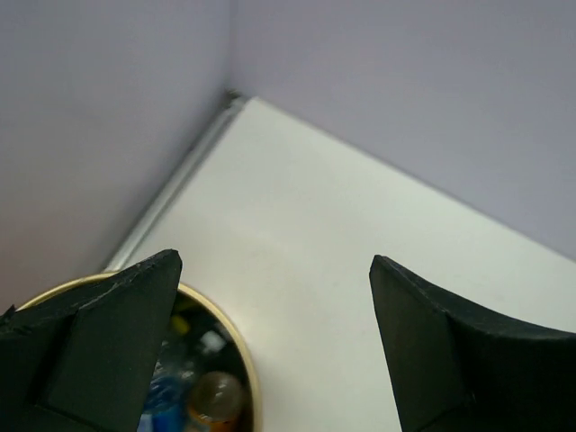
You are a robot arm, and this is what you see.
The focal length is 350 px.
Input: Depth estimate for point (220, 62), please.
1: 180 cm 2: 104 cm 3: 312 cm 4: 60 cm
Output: 4: 60 cm
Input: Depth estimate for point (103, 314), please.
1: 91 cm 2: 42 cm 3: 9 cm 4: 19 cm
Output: 3: 9 cm
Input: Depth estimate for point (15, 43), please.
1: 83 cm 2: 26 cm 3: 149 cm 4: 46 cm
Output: 2: 26 cm
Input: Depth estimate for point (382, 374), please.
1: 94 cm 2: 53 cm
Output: 2: 53 cm
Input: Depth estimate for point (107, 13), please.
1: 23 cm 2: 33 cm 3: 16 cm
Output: 2: 33 cm
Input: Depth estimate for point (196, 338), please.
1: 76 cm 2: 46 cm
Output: 2: 46 cm
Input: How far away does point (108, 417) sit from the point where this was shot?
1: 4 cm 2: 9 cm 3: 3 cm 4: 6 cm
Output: 2: 9 cm
